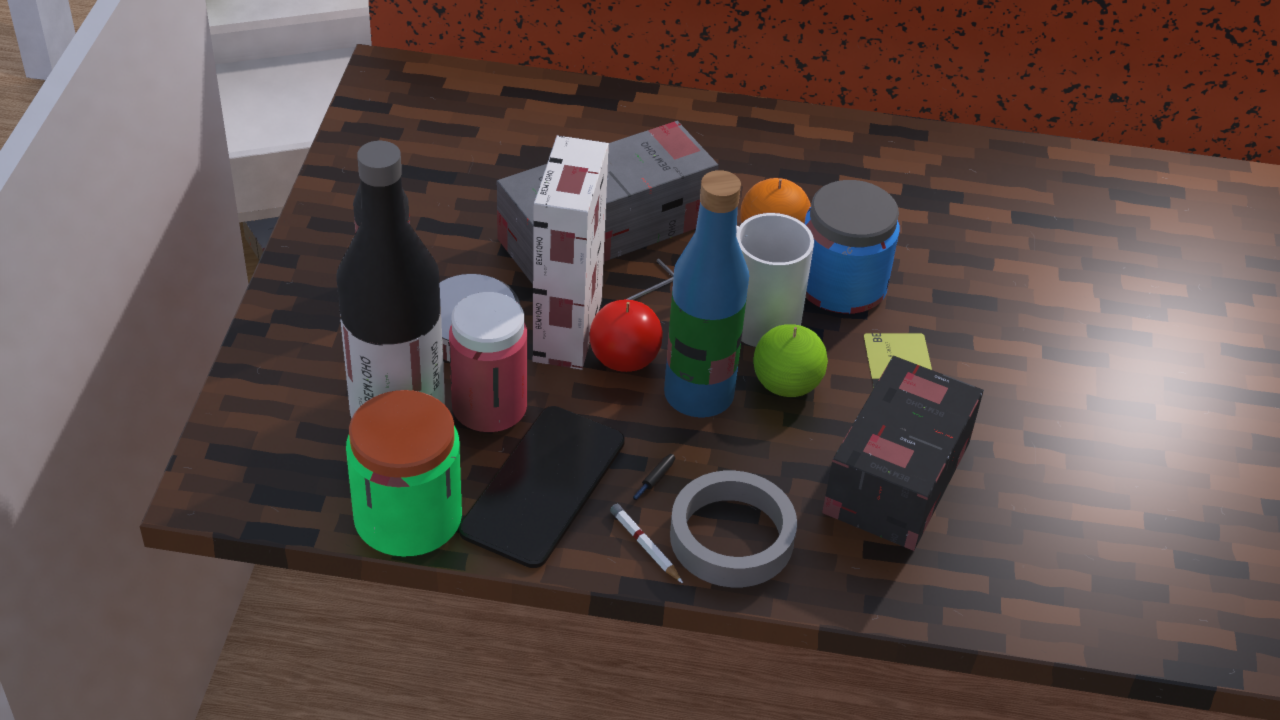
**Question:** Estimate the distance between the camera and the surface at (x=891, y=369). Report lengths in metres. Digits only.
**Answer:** 1.44

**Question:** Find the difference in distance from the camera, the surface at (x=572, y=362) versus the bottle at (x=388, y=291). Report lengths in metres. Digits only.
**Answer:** 0.22

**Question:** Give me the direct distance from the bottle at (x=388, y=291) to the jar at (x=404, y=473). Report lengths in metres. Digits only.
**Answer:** 0.13

